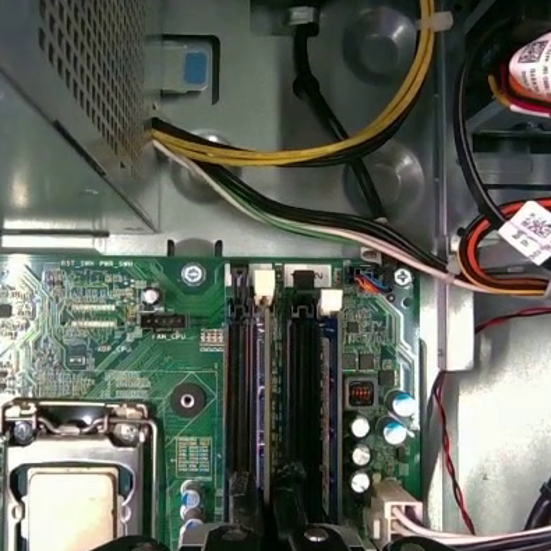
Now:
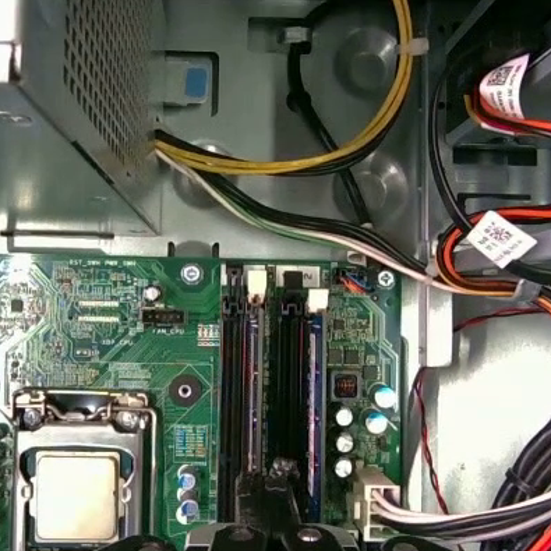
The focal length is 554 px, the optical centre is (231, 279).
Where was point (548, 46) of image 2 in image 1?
out of view
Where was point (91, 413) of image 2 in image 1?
[86, 426]
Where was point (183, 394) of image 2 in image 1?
[185, 404]
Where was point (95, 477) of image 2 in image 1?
[92, 495]
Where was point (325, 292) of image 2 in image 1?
[339, 292]
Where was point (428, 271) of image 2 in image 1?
[450, 268]
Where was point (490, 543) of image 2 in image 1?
out of view
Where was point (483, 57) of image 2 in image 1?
[513, 32]
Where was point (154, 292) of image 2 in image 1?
[152, 294]
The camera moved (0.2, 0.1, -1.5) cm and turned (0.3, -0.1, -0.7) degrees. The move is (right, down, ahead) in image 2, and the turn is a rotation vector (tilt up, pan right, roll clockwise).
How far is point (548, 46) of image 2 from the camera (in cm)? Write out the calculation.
In image 1: out of view, so can't triangulate
Estimated depth: about 14.5 cm
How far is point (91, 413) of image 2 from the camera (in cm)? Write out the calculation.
In image 1: (86, 426)
Lens distortion: small
Corrected for the turn = (86, 426) rotated by (-0.3, 0.1, 0.7) degrees = (85, 427)
Parallax in y = 427 - 413 = 14 px
Pixels from centre = 427 - 279 = 148 px
Depth = (focal length * move down - pixels from centre * move ahead) / parallax = (554 * 0.1 - 148 * (-1.5)) / 14 = (55.4 - (-222)) / 14 = 277.4 / 14 = 19.8 cm
